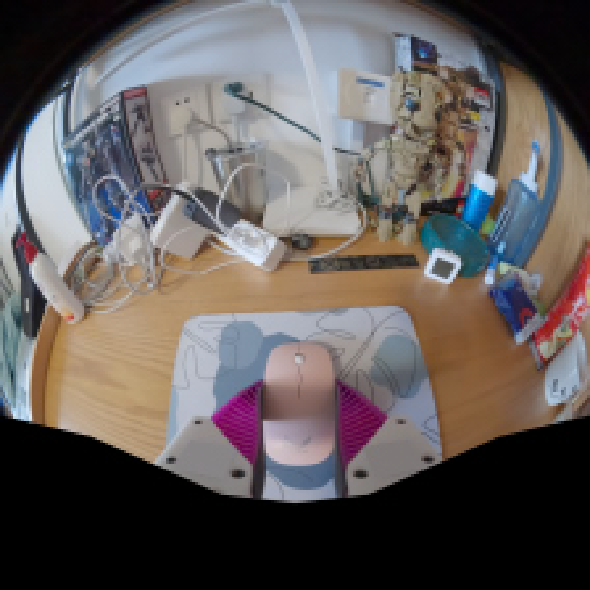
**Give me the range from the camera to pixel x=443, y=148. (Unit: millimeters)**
257 millimeters

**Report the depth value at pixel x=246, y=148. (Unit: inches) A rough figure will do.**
12 inches

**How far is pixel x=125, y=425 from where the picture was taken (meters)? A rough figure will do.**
0.17 meters

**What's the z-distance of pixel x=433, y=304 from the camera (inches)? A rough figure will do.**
10 inches

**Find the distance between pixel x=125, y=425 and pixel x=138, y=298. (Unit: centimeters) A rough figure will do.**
19 centimeters

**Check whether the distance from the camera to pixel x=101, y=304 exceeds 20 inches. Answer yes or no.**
no

